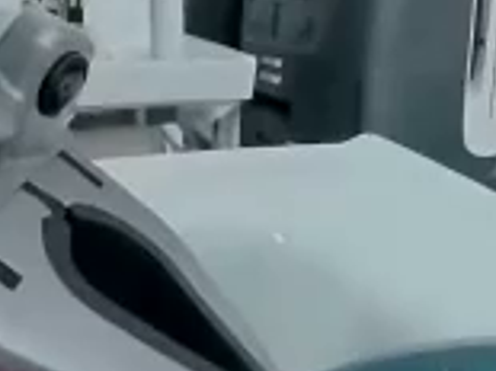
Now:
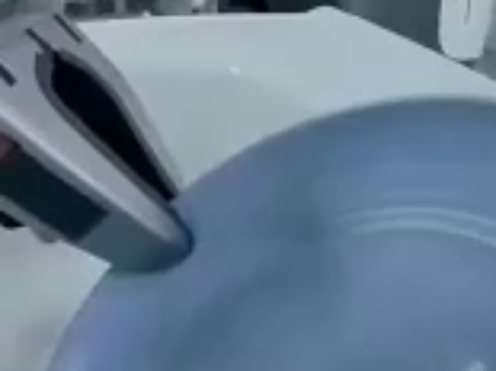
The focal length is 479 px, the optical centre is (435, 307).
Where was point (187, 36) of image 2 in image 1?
[222, 185]
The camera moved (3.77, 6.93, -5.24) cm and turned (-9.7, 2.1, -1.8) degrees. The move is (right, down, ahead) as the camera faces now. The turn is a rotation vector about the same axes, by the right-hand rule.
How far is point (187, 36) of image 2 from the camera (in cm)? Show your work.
Match in image 1: (222, 185)
Lens distortion: too large to triangulate
Depth ≈ 28.2 cm
